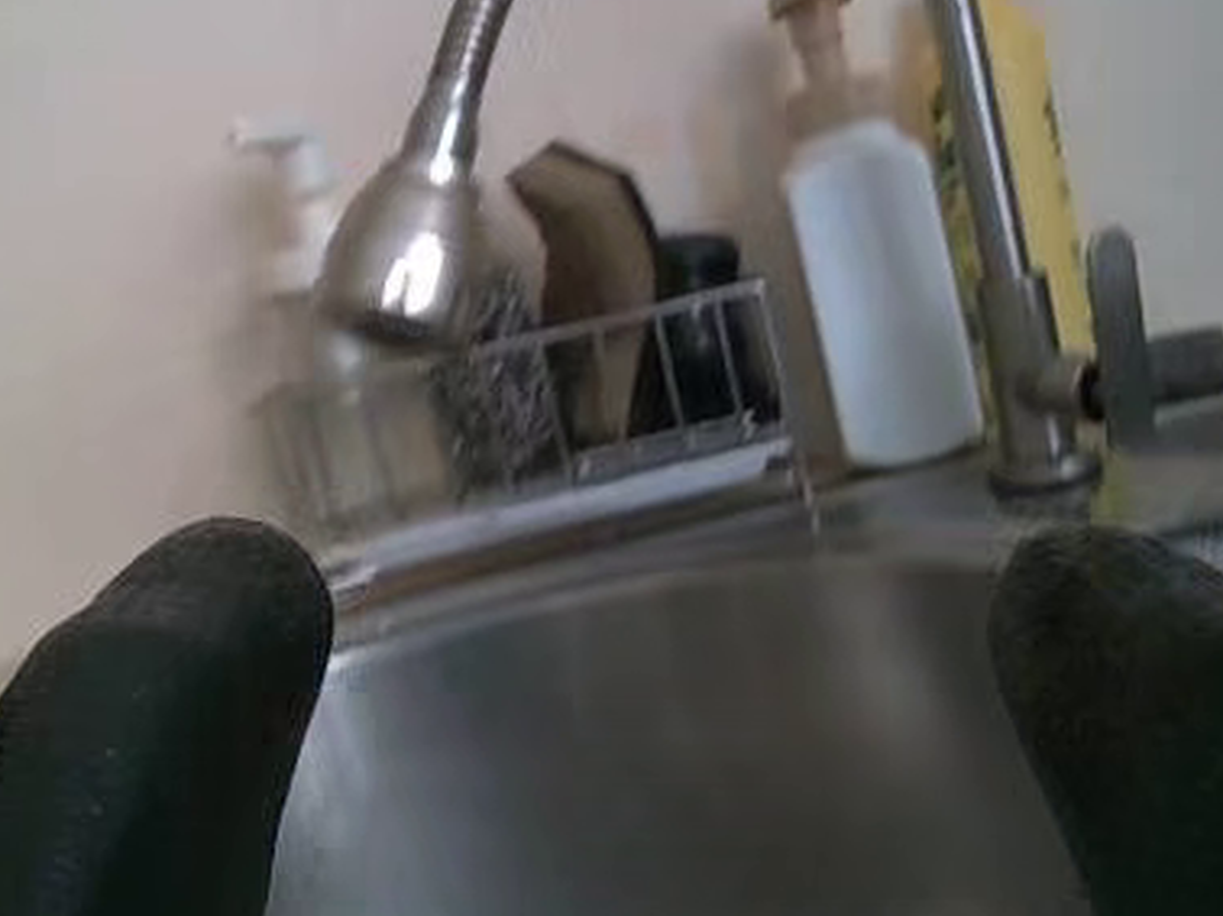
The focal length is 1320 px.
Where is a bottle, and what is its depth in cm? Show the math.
Location: (865, 208)
Edges: (798, 235), (937, 204)
Apparent size = √((937 − 798)² + (235 − 204)²) = 142 px
Actual size ≈ 5.2 cm
Depth = focal length × actual size ÷ apparent size = 1320 × 5.2 ÷ 142 = 48.3 cm
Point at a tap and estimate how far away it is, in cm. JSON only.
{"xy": [396, 270], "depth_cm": 30.0}
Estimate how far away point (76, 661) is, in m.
0.074
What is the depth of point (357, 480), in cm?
51.6
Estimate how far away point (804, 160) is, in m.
0.500
